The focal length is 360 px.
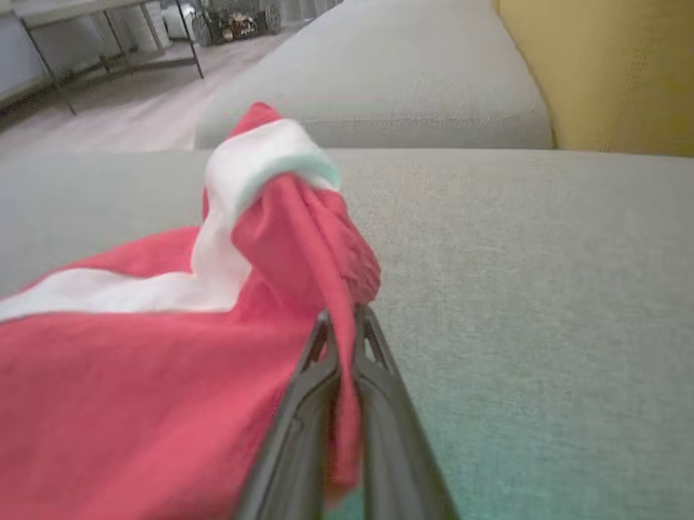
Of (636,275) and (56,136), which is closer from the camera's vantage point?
(636,275)

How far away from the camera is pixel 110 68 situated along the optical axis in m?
2.568

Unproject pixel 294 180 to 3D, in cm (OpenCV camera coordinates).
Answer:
(-1.6, -2.3, 10.7)

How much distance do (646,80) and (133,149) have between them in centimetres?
159.6

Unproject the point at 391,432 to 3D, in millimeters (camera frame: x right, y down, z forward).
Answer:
(8, 31, 62)

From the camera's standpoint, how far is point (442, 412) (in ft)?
0.462

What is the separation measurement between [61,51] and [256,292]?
2.898 metres

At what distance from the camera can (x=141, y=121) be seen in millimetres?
1687

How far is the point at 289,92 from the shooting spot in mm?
578

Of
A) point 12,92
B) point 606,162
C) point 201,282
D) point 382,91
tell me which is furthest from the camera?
point 12,92

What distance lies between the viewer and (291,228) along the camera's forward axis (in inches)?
4.03

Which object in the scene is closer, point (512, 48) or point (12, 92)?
point (512, 48)

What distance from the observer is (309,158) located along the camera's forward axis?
110 mm

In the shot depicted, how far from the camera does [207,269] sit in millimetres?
132

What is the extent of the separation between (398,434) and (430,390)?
0.309 feet

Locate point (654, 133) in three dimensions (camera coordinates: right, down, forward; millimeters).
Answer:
(349, -144, 408)

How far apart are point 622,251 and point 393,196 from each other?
0.144 m

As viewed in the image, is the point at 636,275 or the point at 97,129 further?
the point at 97,129

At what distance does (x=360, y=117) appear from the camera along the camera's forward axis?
52.3 cm

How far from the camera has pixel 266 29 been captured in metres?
2.983

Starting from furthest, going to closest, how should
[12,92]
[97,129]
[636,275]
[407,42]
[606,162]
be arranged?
[12,92]
[97,129]
[407,42]
[606,162]
[636,275]

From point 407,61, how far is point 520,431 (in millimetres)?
608

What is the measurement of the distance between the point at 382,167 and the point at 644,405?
239 mm
